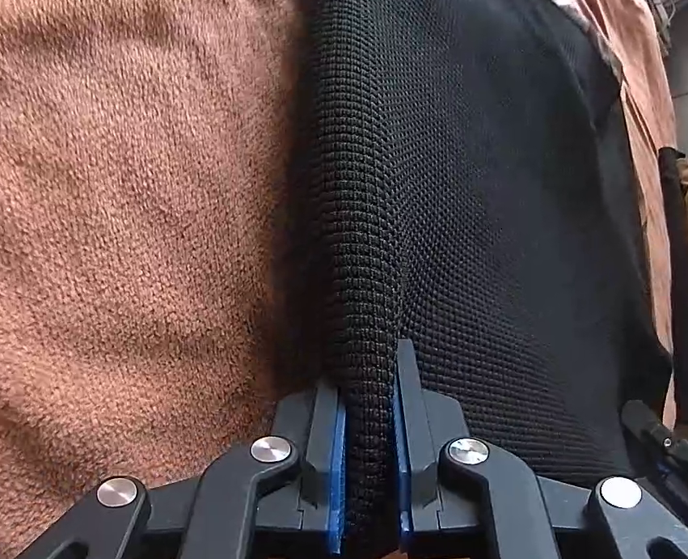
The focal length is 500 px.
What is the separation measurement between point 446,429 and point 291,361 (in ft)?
0.180

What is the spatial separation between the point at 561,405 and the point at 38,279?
0.604 feet

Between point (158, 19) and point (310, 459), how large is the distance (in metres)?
0.118

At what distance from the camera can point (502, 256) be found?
18.3cm

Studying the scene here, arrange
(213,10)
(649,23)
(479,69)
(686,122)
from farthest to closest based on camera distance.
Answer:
(686,122) → (649,23) → (479,69) → (213,10)

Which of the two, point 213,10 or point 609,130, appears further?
point 609,130

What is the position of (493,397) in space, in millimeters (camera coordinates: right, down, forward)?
(49, 40, 156)

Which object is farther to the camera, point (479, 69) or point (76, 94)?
point (479, 69)

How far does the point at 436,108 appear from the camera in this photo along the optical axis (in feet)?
0.552

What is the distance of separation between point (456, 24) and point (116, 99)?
14.9 centimetres

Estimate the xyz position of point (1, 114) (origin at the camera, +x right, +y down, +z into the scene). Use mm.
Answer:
(-78, -34, 88)

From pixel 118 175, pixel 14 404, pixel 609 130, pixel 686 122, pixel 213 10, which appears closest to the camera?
pixel 14 404

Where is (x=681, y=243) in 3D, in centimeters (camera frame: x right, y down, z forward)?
(40.9, -3.2, 50.1)

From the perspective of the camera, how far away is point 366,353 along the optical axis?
10.7cm

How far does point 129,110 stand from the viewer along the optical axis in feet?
0.364

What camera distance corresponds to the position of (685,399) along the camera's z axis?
458mm

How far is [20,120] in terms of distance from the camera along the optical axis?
9.1cm

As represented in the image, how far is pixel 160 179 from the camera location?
0.115 metres

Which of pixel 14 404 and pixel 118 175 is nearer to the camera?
pixel 14 404

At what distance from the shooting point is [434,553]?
0.240 ft

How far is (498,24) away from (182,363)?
212 millimetres

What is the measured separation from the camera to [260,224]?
0.440 feet

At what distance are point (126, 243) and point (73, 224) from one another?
0.014 m
